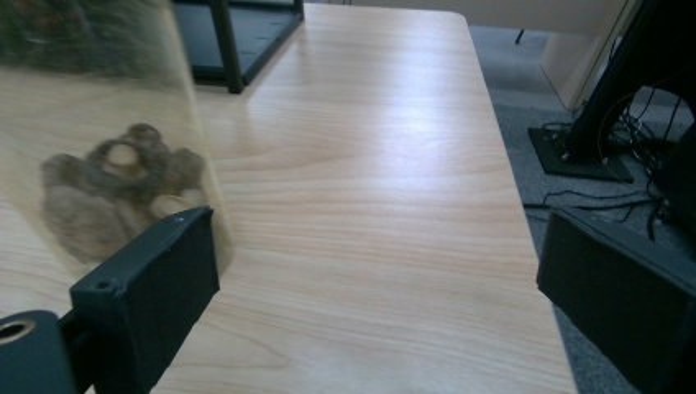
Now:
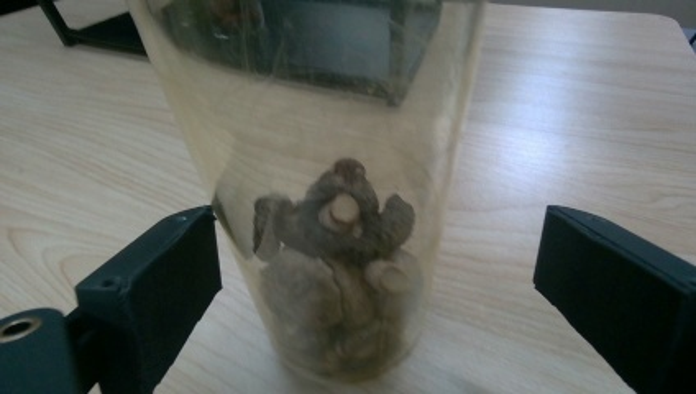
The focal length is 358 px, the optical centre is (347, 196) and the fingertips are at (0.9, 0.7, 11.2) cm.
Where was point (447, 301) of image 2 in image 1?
[254, 237]
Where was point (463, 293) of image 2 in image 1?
[270, 229]
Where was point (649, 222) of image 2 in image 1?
[416, 158]
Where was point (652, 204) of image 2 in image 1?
[421, 146]
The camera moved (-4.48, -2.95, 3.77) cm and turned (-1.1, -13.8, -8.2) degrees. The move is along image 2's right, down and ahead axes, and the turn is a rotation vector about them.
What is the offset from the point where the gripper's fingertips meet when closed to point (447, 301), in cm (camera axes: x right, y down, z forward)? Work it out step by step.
Same point in image 1: (254, 237)
Lens distortion: small
Corrected for the turn = (254, 237) rotated by (1.1, 13.8, 8.2) degrees = (338, 222)
Disparity in x = 338 - 447 = -109 px
Pixels from centre = 338 - 347 = -9 px
Depth = (focal length * move right - pixels from centre * move ahead) / disparity = (358 * (-4.48) - (-9) * 3.77) / (-109) = (-1603.84 - (-33.93)) / (-109) = -1569.91 / (-109) = 14.4 cm
Right of the camera = (x - centre x) * depth / focal length = (447 - 347) * 14.4 / 358 = 4.0 cm
Down from the camera = (y - centre y) * depth / focal length = (301 - 196) * 14.4 / 358 = 4.2 cm
From the fingertips = (right, down, depth) - fingertips = (4.0, 4.2, 14.4) - (0.9, 0.7, 11.2) = (3.1, 3.5, 3.2) cm
Between the fingers? no
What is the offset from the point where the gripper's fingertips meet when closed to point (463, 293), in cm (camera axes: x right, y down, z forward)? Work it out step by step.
Same point in image 1: (270, 229)
Lens distortion: small
Corrected for the turn = (270, 229) rotated by (1.1, 13.8, 8.2) degrees = (354, 216)
Disparity in x = 354 - 463 = -109 px
Pixels from centre = 354 - 347 = 7 px
Depth = (focal length * move right - pixels from centre * move ahead) / disparity = (358 * (-4.48) - 7 * 3.77) / (-109) = (-1603.84 - 26.39) / (-109) = -1630.23 / (-109) = 15.0 cm
Right of the camera = (x - centre x) * depth / focal length = (463 - 347) * 15.0 / 358 = 4.9 cm
Down from the camera = (y - centre y) * depth / focal length = (293 - 196) * 15.0 / 358 = 4.1 cm
From the fingertips = (right, down, depth) - fingertips = (4.9, 4.1, 15.0) - (0.9, 0.7, 11.2) = (4.0, 3.4, 3.8) cm
Between the fingers? no
